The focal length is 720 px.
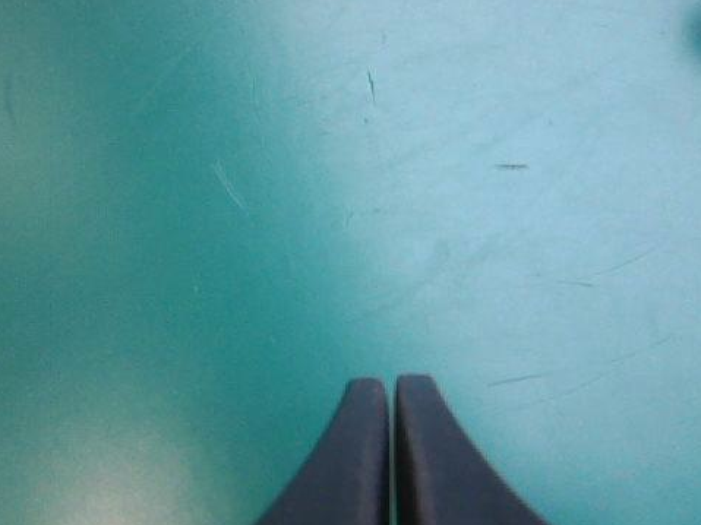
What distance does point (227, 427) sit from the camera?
206 millimetres

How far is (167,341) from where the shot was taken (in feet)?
0.695

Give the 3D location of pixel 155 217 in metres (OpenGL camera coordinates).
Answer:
(-0.058, 0.014, -0.218)

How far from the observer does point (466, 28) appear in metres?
0.220

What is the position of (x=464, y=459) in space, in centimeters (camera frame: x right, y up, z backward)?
(1.4, -2.4, -8.9)

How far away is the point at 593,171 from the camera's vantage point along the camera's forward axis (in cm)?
20.9

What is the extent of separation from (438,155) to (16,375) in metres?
0.137

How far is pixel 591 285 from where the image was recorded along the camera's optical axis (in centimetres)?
20.3

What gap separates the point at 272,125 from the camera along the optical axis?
220 millimetres

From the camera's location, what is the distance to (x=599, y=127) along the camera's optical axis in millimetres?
211

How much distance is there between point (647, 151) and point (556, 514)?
10.6 cm

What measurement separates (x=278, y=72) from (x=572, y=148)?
0.092m

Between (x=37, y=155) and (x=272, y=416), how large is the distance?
10.7 centimetres

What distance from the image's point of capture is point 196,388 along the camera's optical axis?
0.685 feet

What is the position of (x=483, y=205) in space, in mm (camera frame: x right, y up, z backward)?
(39, 17, -210)

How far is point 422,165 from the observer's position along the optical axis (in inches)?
8.41

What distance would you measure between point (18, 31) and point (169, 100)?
0.054m

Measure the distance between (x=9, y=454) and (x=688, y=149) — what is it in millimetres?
212
